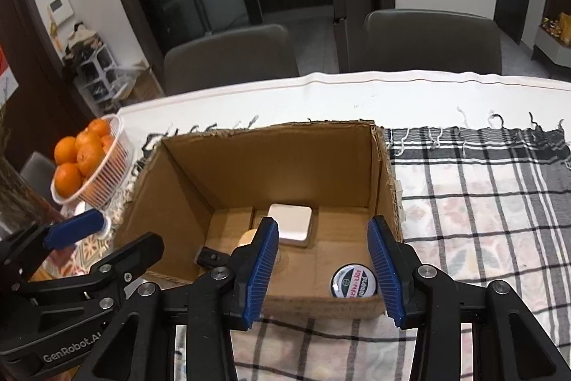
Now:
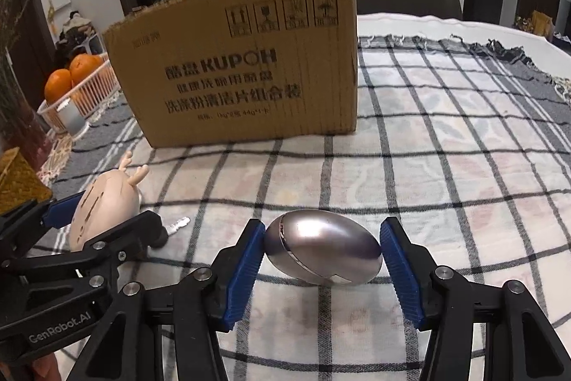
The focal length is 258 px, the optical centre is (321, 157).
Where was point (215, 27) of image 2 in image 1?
hidden
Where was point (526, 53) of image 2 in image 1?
[565, 135]
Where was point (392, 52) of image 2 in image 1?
[428, 163]
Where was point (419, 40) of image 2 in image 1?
[458, 134]
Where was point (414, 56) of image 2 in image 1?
[451, 170]
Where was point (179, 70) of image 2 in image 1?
hidden
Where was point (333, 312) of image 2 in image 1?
out of view
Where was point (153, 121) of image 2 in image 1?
hidden
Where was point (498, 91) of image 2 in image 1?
[527, 227]
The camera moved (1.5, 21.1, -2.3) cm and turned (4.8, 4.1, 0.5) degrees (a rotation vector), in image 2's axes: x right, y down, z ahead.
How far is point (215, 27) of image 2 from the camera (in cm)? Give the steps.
Same point in image 1: hidden, so can't triangulate
Depth by eye ≈ 16.4 cm
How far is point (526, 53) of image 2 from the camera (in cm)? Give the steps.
Same point in image 1: (565, 135)
Lens distortion: too large to triangulate
Depth by eye ≈ 41.5 cm
